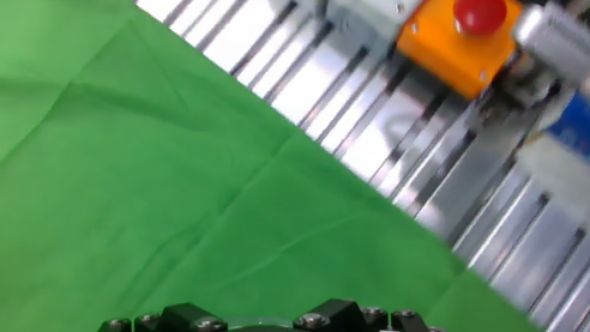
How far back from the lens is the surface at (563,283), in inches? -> 19.2 in
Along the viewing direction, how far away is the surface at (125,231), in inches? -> 18.0 in
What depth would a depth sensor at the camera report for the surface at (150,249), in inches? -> 17.9 in
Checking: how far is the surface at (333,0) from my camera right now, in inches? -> 19.1 in
